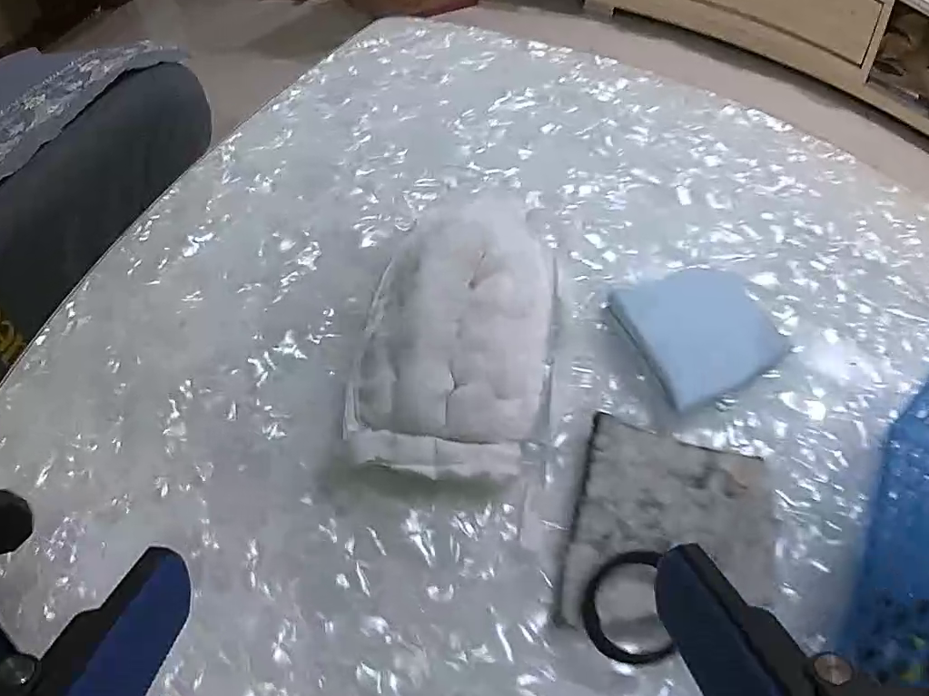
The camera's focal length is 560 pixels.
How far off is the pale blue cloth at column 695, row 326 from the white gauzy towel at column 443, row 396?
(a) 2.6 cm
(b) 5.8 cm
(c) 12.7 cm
c
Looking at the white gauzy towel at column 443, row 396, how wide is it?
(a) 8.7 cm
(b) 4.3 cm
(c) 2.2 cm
a
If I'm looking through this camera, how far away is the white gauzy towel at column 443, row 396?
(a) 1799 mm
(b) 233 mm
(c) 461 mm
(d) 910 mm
b
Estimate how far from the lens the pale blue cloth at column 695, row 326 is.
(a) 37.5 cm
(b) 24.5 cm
b
